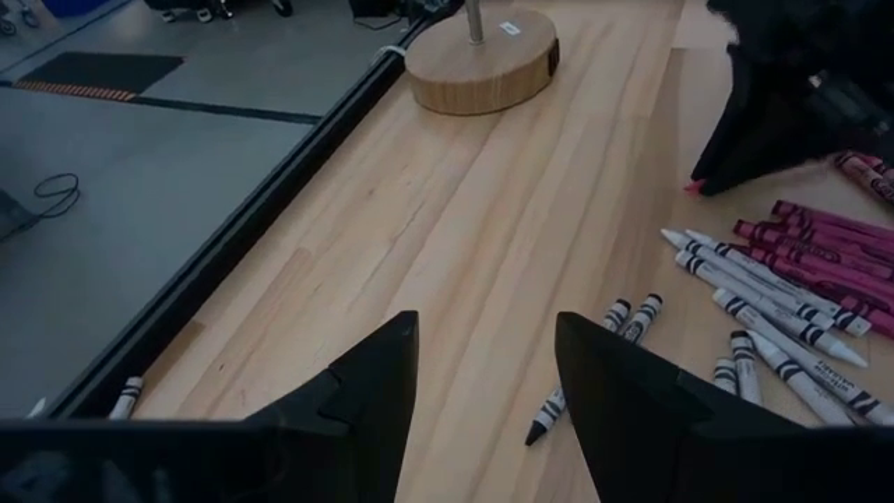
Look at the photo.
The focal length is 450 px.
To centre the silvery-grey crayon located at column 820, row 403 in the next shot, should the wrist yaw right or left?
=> right
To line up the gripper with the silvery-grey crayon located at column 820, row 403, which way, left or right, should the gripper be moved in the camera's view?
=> right
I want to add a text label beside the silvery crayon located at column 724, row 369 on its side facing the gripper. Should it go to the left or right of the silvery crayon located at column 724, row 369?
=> left
